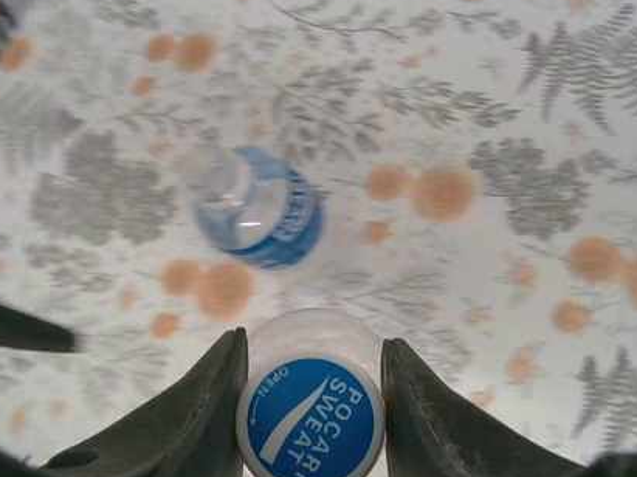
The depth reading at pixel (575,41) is 42.3 centimeters.
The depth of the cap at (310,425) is 11.4 centimeters.
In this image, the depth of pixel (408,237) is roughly 41.8 centimeters.
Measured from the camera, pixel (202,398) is 9.9 centimeters away.
